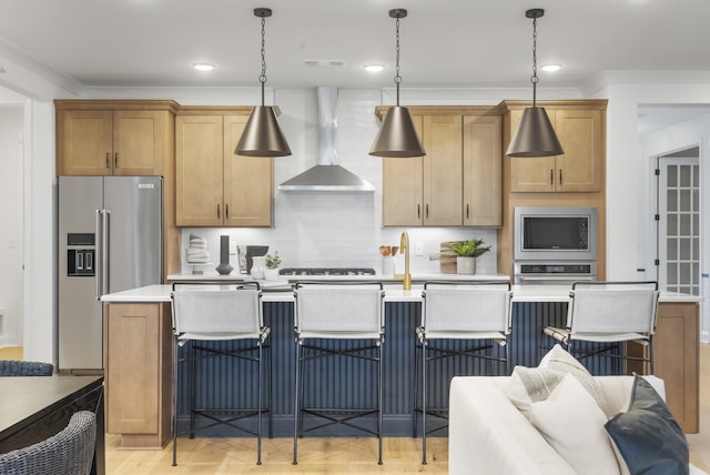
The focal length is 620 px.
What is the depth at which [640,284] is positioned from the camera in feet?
11.1

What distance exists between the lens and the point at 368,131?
5.98 metres

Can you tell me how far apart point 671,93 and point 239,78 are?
3.78 m

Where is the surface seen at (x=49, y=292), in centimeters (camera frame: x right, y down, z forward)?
(-268, 48, 545)

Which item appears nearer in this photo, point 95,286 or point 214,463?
point 214,463

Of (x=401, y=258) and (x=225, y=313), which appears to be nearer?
(x=225, y=313)

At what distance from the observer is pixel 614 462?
5.20 ft

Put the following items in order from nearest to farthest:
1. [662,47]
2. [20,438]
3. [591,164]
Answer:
[20,438] → [662,47] → [591,164]

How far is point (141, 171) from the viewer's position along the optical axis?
550 cm

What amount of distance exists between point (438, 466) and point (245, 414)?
116 centimetres

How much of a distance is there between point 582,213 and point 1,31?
4723 mm

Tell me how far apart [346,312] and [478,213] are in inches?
110

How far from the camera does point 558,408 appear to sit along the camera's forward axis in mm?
1640

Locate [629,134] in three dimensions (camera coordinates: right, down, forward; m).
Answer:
(2.38, -0.89, 5.39)

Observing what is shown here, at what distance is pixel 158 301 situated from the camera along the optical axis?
352cm

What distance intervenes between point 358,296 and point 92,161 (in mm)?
3429

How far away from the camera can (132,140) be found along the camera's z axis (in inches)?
217

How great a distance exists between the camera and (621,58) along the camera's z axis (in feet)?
16.1

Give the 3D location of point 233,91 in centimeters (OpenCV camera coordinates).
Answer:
(-114, -137, 585)

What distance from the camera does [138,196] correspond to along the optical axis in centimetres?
537

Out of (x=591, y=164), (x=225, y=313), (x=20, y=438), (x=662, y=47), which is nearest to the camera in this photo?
(x=20, y=438)

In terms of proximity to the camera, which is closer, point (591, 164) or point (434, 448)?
point (434, 448)

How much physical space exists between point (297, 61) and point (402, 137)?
1.74m
